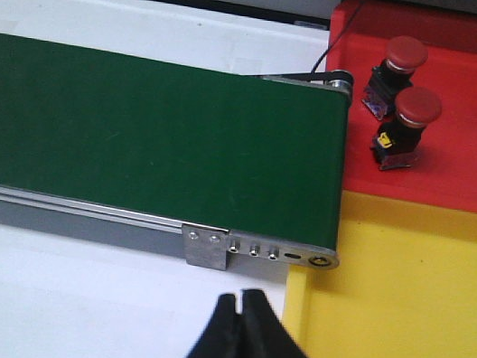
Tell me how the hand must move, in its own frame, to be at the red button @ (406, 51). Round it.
right: 15 centimetres / up: 6 centimetres / forward: 33 centimetres
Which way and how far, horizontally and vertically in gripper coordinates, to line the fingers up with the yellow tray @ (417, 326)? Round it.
right: 14 centimetres / down: 14 centimetres
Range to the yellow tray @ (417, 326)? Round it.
36 centimetres
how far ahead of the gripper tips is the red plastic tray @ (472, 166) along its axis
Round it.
33 centimetres
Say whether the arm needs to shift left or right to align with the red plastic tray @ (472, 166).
right
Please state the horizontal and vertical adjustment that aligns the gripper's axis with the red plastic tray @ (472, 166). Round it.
right: 22 centimetres / down: 5 centimetres
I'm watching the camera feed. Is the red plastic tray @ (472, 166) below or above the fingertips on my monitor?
above
